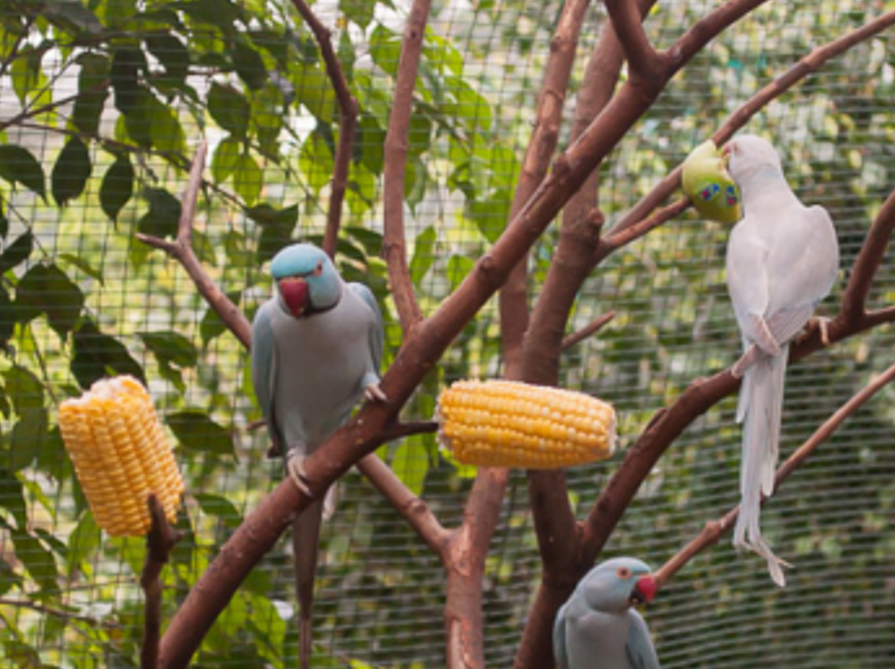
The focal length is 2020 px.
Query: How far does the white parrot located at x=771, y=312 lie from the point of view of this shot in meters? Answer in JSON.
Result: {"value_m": 1.53}
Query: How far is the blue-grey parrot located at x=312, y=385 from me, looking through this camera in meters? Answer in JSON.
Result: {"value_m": 1.86}
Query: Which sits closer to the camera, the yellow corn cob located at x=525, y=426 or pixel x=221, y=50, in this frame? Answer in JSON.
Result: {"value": "yellow corn cob located at x=525, y=426"}
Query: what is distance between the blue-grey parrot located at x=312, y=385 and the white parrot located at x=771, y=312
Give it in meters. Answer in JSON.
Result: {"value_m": 0.49}
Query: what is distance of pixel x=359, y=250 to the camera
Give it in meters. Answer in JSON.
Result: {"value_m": 2.16}
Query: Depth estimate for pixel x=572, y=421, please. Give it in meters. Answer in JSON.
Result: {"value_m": 1.37}
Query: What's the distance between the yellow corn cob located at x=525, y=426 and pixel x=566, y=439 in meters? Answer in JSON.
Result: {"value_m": 0.03}
